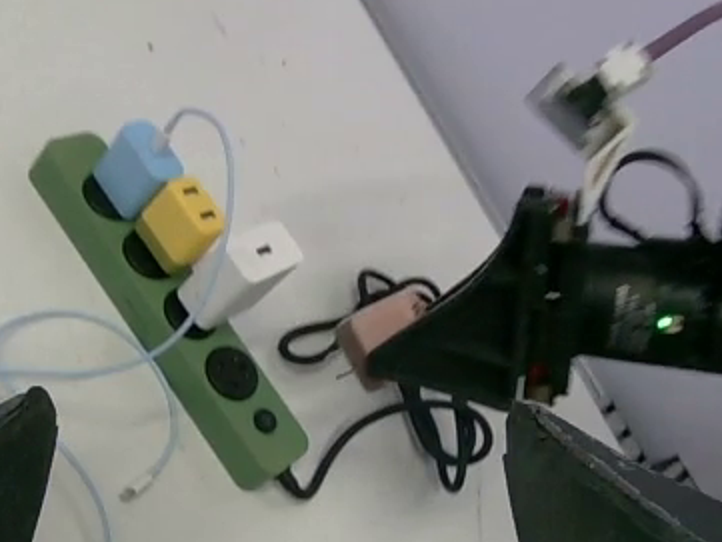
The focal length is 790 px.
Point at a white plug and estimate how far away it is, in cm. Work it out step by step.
Pixel: (261, 257)
Opposite edges: (186, 307), (291, 237)
Span in the image = √((291 - 186)² + (307 - 237)²) = 126 px
True span ≈ 7.5 cm
Distance from the camera = focal length × true span / span in the image = 790 × 7.5 / 126 = 47.0 cm
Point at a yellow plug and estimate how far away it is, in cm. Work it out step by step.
Pixel: (181, 223)
Opposite edges: (152, 252), (208, 196)
Span in the image = √((208 - 152)² + (252 - 196)²) = 79 px
True span ≈ 4.9 cm
Distance from the camera = focal length × true span / span in the image = 790 × 4.9 / 79 = 49.0 cm
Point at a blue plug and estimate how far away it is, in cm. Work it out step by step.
Pixel: (137, 167)
Opposite edges: (112, 141), (157, 190)
Span in the image = √((157 - 112)² + (190 - 141)²) = 67 px
True span ≈ 4.1 cm
Distance from the camera = focal length × true span / span in the image = 790 × 4.1 / 67 = 48.3 cm
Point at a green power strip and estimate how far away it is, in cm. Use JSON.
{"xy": [257, 439], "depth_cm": 46.8}
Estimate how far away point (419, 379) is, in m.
0.403
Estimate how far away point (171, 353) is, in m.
0.473
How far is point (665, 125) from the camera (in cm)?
76.2
